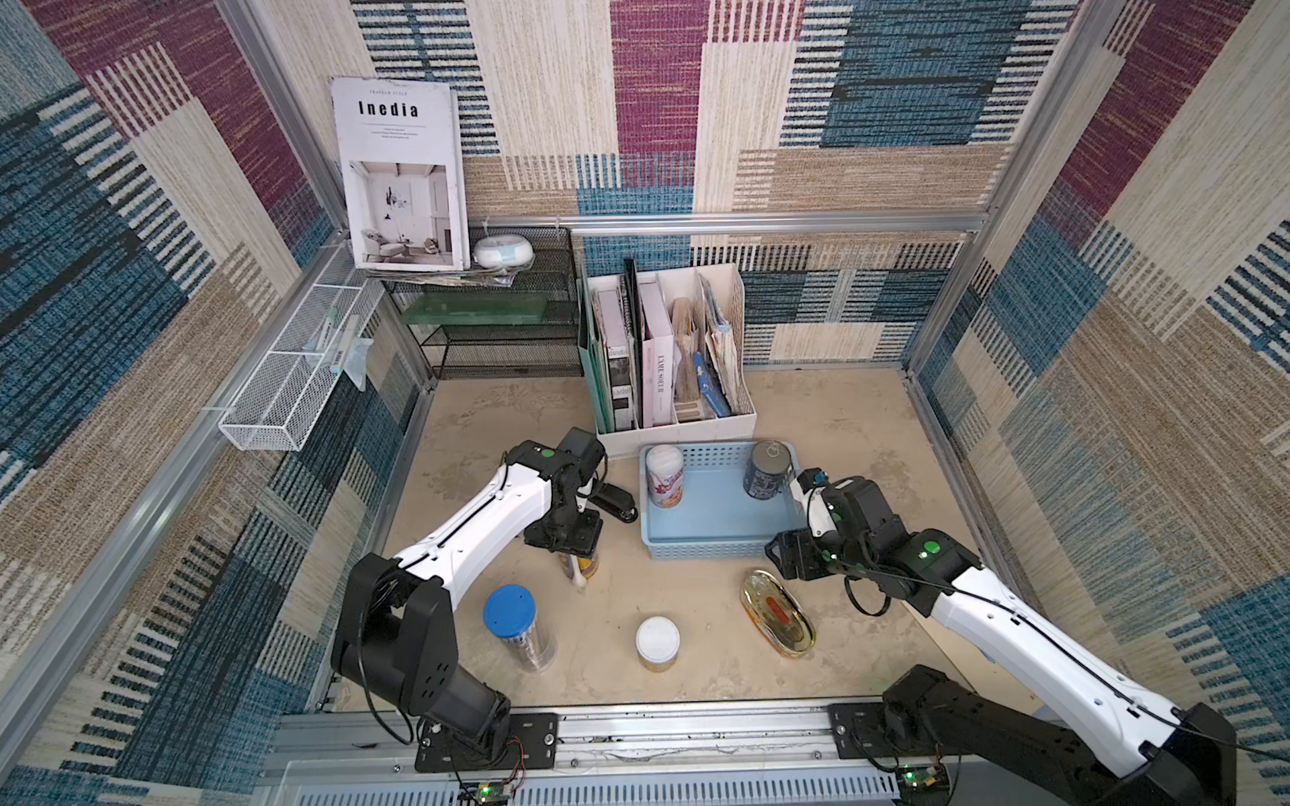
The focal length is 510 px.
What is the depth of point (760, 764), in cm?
73.4
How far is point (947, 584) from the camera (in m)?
0.517
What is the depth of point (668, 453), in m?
0.933
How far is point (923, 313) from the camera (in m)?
1.163
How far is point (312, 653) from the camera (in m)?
0.849
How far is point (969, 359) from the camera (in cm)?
105.6
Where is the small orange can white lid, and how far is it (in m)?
(657, 639), 0.778 m
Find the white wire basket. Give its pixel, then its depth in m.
(279, 406), 0.717 m
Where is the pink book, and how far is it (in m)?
(658, 401), 1.047 m
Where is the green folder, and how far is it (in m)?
(590, 354), 0.843 m
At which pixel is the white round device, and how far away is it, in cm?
(500, 250), 86.9 cm
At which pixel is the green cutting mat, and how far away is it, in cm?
(507, 309), 103.1 cm
